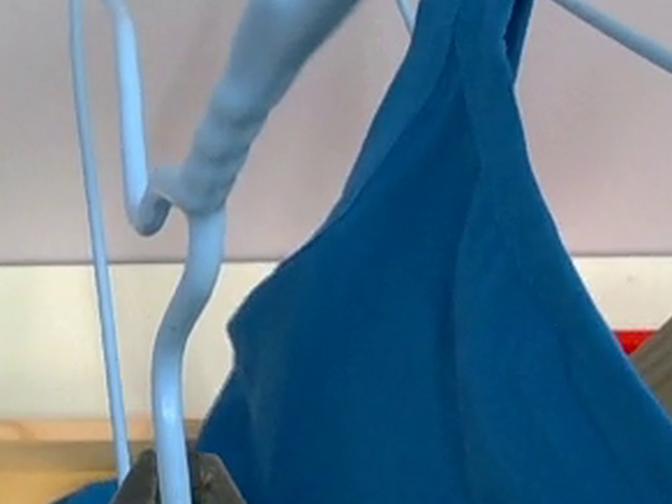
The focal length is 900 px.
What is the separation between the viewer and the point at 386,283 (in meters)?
0.368

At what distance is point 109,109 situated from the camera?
1.964 ft

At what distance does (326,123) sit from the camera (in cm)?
65.9

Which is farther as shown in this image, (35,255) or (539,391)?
(35,255)

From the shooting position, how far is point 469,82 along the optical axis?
0.318 metres

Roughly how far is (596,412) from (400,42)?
0.385 meters

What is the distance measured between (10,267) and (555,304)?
20.85 inches

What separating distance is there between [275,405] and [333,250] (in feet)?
0.373

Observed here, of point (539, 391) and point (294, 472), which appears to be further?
point (294, 472)

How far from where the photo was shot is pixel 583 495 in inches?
11.23

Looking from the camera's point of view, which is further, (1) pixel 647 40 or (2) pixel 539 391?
(1) pixel 647 40

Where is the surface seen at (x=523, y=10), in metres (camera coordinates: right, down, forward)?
(0.058, -0.076, 0.310)

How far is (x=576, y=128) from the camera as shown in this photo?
722 millimetres

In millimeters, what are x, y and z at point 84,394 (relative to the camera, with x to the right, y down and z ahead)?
(-187, 105, 648)

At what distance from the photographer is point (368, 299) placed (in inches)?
14.86

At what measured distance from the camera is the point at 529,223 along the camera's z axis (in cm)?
29.9

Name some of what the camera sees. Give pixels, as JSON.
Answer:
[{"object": "thin pale-blue wire hanger", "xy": [199, 227]}]

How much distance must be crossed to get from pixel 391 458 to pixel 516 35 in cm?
17.6
